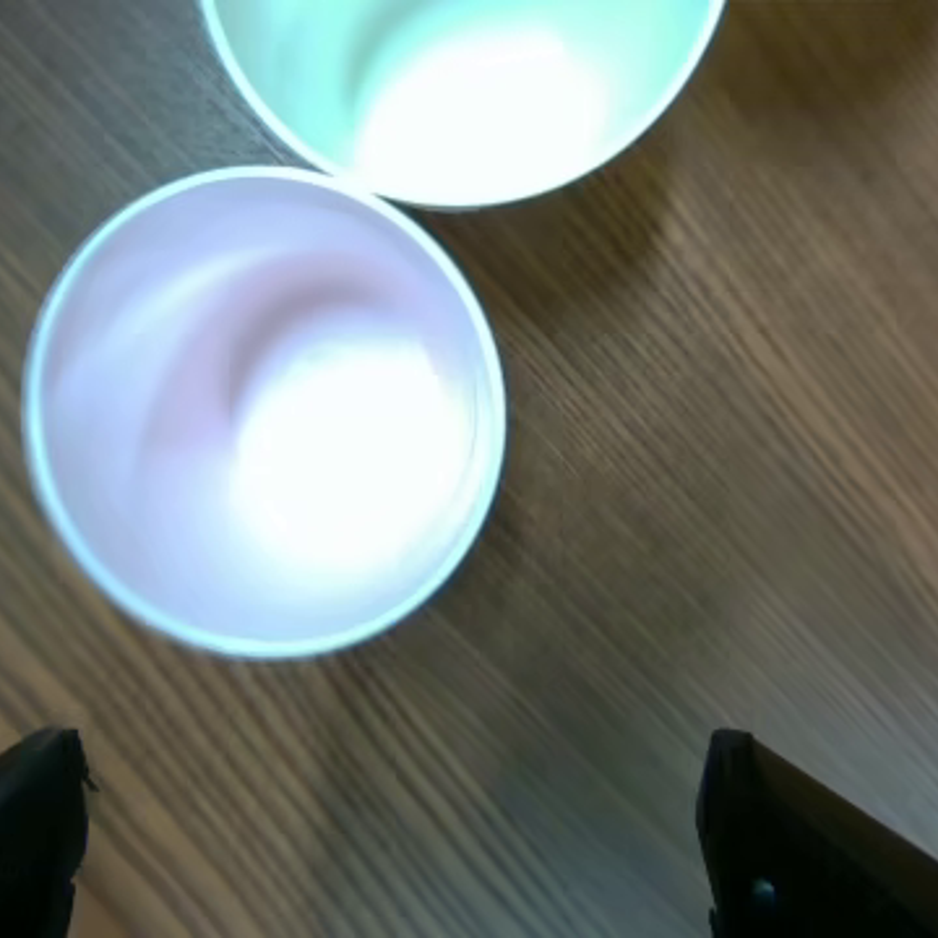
Is it the pale cup seen at [459, 76] or the pink cup seen at [267, 412] that's closer to the gripper fingers?
A. the pale cup B. the pink cup
B.
